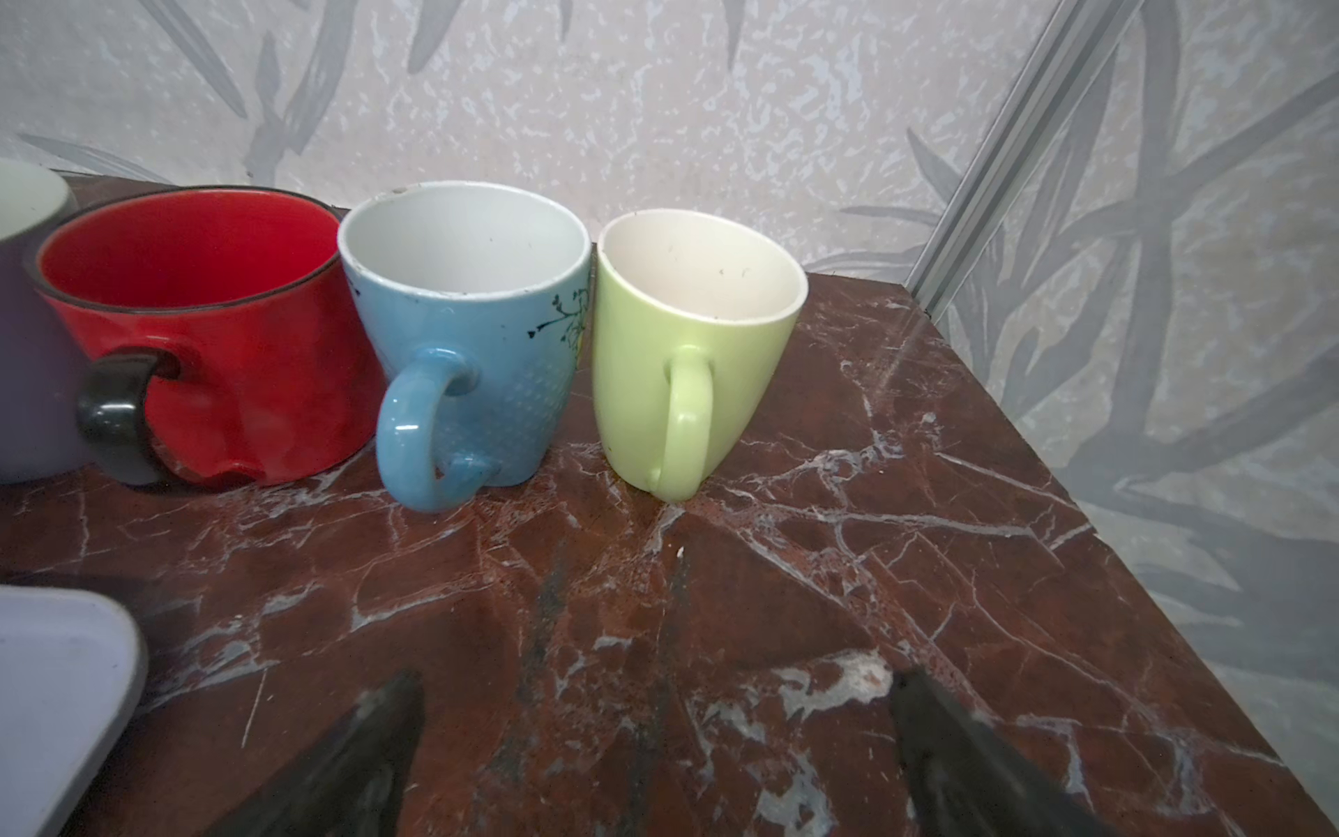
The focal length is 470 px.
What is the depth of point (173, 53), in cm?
33.5
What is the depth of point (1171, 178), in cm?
29.5
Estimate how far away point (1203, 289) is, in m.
0.28
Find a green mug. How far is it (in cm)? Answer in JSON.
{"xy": [689, 347], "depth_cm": 15.8}
